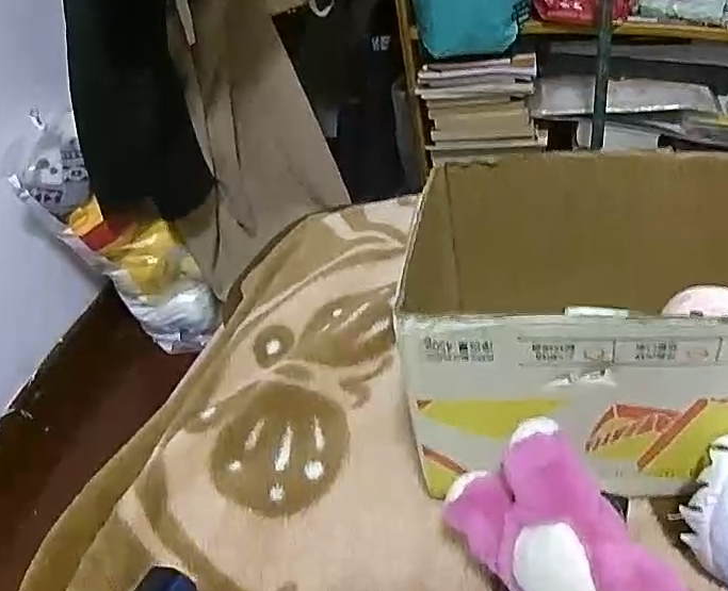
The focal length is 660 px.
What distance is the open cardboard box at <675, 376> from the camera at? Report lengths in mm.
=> The open cardboard box at <675, 376> sits about 228 millimeters away.
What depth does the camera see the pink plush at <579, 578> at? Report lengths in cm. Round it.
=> It's roughly 20 centimeters from the lens.
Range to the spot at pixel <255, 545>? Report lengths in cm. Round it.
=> Around 32 centimeters.
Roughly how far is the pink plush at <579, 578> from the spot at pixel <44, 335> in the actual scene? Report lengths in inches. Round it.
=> Approximately 44 inches.
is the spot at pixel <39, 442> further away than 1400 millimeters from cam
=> Nope.
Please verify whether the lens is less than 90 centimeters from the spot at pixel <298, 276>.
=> Yep.
